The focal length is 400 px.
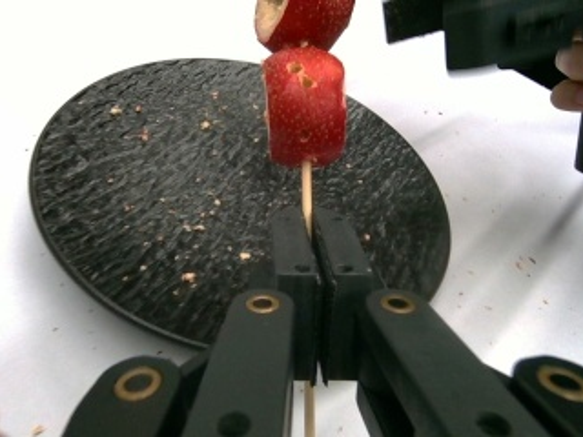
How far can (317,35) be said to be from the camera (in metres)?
0.100

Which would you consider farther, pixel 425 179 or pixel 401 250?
pixel 425 179

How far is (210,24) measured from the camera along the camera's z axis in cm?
34.6

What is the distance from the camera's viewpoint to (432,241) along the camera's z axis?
0.666 feet

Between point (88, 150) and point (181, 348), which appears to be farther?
point (88, 150)

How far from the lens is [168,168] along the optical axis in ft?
0.663

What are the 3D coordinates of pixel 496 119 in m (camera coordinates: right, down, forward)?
(0.183, -0.089, 0.365)

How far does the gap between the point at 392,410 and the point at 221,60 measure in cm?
25.0

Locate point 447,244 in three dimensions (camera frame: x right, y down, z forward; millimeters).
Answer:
(77, 13, 201)

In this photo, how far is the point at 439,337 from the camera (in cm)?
6.3

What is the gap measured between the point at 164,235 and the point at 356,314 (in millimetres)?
116

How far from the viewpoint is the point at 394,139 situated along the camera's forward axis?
25.6 cm

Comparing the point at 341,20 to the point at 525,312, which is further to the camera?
the point at 525,312

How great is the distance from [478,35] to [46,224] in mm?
172

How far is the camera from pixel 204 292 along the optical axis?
156 mm

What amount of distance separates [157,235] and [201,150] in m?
0.068

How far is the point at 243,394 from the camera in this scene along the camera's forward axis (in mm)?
51

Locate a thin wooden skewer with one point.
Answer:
[305, 186]
